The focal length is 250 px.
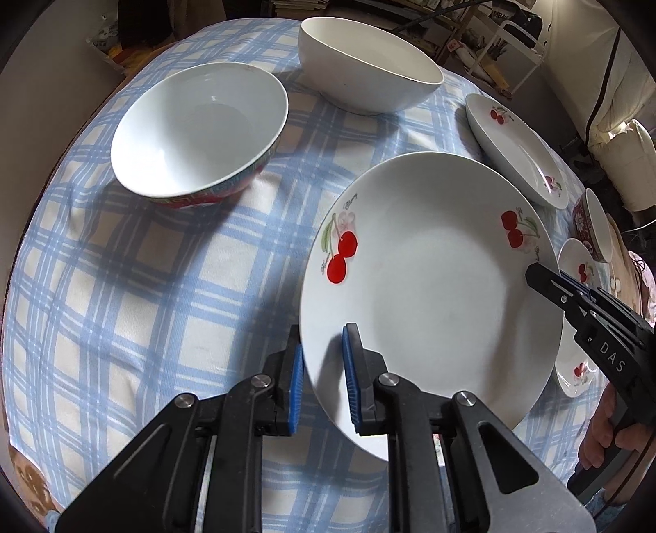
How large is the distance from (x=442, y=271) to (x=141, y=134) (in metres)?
0.22

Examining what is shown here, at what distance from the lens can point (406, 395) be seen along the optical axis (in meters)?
0.07

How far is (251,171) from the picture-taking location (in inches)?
4.59

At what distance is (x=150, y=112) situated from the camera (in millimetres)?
117

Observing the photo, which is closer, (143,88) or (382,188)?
(382,188)

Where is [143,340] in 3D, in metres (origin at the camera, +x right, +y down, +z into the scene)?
(-0.110, 0.045, 0.121)

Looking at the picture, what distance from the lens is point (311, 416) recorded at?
0.13 m

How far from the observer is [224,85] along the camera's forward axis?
0.429 ft

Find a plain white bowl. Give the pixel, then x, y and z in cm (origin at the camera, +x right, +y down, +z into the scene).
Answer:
[365,70], at (2.8, -13.4, 13.3)

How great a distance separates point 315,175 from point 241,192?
0.169ft

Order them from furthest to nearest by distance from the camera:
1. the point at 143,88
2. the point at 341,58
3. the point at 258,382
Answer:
the point at 143,88 > the point at 341,58 > the point at 258,382

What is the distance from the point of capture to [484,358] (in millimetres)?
139

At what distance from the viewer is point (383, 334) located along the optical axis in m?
0.14

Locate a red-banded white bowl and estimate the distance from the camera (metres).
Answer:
[197, 131], 0.147 metres

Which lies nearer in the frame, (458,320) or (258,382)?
(258,382)

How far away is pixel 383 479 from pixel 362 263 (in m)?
0.15

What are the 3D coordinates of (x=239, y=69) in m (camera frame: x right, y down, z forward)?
(-0.057, -0.133, 0.124)

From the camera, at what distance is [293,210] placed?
15.8cm

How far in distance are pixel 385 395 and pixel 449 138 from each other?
9.28 inches

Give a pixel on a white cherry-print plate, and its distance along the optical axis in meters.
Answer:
(431, 295), 0.147 meters
